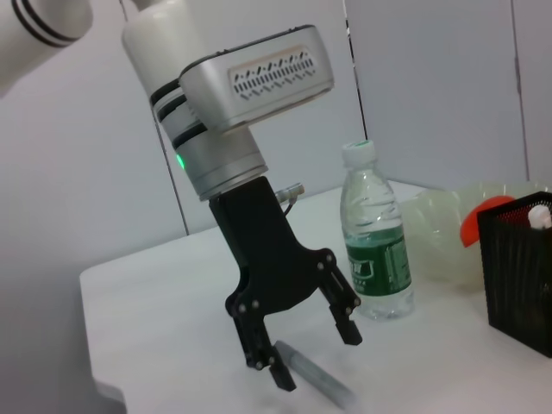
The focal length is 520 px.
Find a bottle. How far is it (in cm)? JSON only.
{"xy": [377, 250], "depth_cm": 51.2}
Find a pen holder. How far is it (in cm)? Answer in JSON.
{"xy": [517, 258], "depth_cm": 42.4}
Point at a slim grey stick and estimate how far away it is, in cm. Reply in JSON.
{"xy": [317, 379], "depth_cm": 44.7}
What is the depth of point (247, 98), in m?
0.320
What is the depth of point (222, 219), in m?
0.371
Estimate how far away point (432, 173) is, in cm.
91.4
